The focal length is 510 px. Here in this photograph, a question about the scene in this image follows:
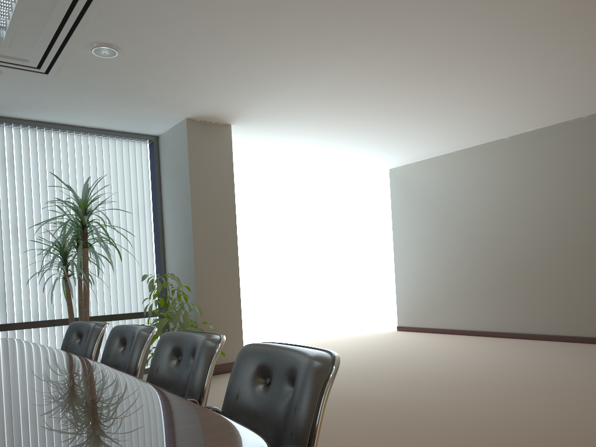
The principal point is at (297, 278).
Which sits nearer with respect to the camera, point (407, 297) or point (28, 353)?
point (28, 353)

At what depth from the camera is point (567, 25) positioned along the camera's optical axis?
420cm

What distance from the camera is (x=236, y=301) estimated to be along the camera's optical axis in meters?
6.33

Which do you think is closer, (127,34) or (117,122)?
(127,34)

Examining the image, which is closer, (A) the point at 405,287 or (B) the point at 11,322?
(B) the point at 11,322

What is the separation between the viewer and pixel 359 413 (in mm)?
4086

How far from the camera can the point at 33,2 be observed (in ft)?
11.2

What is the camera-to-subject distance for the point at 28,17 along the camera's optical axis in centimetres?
362

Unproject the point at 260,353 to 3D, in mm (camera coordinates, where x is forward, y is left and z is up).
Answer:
(1964, 144, -287)

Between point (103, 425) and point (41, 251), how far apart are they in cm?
474

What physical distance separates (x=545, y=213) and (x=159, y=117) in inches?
212

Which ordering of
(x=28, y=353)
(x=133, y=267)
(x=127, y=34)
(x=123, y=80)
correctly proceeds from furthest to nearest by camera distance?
(x=133, y=267) → (x=123, y=80) → (x=127, y=34) → (x=28, y=353)

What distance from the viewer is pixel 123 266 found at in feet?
21.2

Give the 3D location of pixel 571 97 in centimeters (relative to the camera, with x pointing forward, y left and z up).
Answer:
(603, -322, 212)

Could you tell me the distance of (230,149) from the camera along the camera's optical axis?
635 cm

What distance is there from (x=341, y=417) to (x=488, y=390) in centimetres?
150

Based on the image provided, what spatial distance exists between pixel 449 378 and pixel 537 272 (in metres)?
3.17

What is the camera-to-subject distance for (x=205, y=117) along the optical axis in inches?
237

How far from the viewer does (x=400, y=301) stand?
9.57 metres

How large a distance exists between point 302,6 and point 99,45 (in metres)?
1.65

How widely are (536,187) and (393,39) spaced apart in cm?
415

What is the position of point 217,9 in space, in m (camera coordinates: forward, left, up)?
(3.64, 0.57, 1.91)

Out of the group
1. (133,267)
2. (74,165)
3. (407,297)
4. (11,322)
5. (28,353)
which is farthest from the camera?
(407,297)
